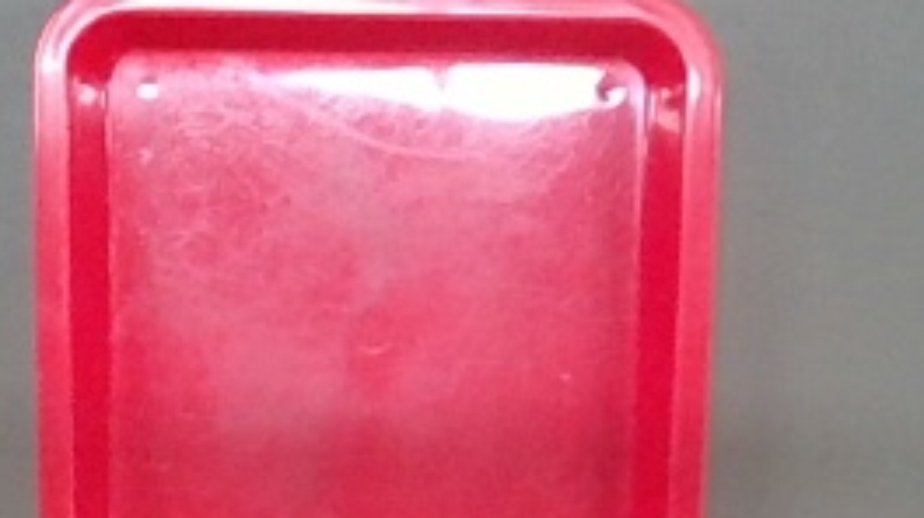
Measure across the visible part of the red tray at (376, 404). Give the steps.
Physical size ≈ 26.6 cm
Edges: (41, 393), (710, 403)
Size in pixels = sqrt((710 - 41)^2 + (403 - 393)^2) = 669 px
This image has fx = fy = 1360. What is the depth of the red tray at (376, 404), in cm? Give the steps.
Distance from the camera = focal length * physical size / size in pixels = 1360 * 26.6 / 669 = 54.1 cm
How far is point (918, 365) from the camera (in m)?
0.563
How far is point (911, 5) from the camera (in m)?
0.544
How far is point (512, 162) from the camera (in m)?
0.551
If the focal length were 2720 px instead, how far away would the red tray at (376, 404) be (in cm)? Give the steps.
Distance from the camera = focal length * physical size / size in pixels = 2720 * 26.6 / 669 = 108.1 cm
